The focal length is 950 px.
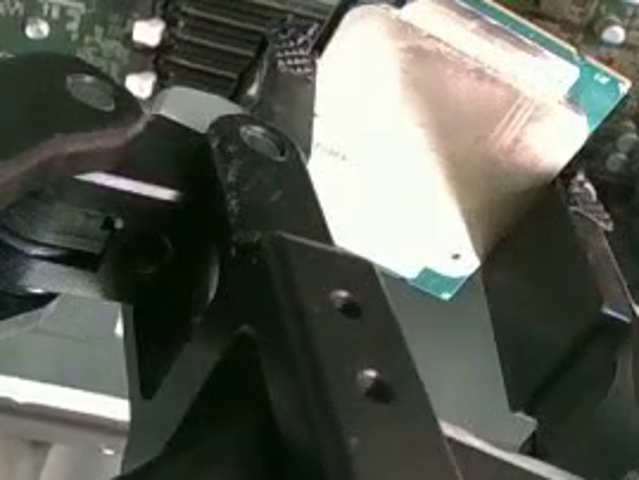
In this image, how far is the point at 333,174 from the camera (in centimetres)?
14.9

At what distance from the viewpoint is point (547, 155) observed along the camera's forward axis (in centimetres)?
14.4

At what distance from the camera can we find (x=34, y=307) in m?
0.10

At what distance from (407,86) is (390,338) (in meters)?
0.06

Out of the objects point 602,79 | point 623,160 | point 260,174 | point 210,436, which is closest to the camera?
point 210,436

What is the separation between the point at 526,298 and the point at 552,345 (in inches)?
0.50

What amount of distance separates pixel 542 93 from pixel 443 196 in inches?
0.92

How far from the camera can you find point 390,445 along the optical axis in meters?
0.07

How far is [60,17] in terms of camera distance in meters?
0.33

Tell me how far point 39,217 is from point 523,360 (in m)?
0.07

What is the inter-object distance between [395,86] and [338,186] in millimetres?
20

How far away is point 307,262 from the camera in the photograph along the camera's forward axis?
0.296 feet

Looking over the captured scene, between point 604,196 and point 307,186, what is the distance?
0.896 ft

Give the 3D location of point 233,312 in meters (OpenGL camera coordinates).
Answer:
(-0.008, -0.007, -0.093)

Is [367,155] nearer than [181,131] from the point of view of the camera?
No

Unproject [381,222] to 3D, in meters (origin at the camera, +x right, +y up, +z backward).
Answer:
(0.010, 0.003, -0.154)

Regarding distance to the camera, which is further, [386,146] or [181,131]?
[386,146]

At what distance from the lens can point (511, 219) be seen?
152mm

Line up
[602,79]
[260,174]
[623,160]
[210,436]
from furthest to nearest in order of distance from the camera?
1. [623,160]
2. [602,79]
3. [260,174]
4. [210,436]

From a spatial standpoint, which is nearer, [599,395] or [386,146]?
[599,395]

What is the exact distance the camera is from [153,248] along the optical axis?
4.31 inches

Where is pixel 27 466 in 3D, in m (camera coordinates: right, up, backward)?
(-0.132, -0.102, -0.435)

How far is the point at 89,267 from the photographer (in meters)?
0.10
